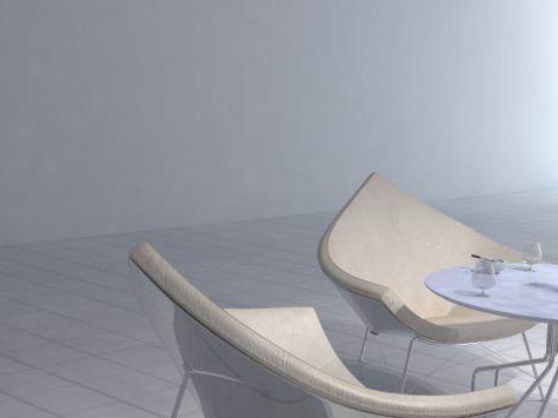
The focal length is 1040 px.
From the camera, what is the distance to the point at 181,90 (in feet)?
23.9

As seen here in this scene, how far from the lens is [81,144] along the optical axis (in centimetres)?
673

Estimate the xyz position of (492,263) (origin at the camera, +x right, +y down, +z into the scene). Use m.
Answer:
(0.66, 0.17, 3.19)

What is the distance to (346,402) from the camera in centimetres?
206

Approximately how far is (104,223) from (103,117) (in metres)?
0.70

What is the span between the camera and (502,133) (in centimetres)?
1037

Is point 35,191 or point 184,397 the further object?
point 35,191

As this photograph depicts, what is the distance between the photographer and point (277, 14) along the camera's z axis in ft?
25.8

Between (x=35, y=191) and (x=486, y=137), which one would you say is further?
(x=486, y=137)

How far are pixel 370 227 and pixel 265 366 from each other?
188cm

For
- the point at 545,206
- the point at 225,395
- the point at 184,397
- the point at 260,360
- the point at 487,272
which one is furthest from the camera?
the point at 545,206

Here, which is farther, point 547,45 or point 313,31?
point 547,45

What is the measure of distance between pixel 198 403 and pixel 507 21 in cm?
844

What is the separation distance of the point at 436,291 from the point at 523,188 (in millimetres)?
8164

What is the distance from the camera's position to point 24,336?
14.3ft

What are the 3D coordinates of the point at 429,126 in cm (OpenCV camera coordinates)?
(137, -75, 945)

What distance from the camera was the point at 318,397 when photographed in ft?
6.79

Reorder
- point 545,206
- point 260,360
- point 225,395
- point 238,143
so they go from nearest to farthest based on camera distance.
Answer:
point 260,360 < point 225,395 < point 238,143 < point 545,206

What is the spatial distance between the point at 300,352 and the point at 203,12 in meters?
4.86

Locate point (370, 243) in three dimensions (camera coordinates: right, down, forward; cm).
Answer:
(34, 13, 387)

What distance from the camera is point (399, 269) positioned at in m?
3.90

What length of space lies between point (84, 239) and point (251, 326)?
406 cm

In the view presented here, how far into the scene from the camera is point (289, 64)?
26.3ft
